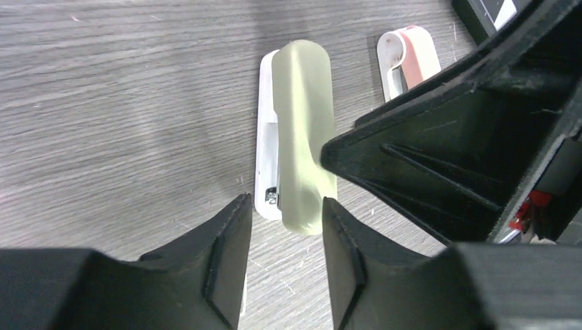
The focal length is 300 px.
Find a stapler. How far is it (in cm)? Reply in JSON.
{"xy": [298, 131], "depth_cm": 15.2}
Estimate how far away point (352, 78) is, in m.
0.222
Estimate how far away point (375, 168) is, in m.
0.131
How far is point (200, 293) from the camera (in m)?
0.067
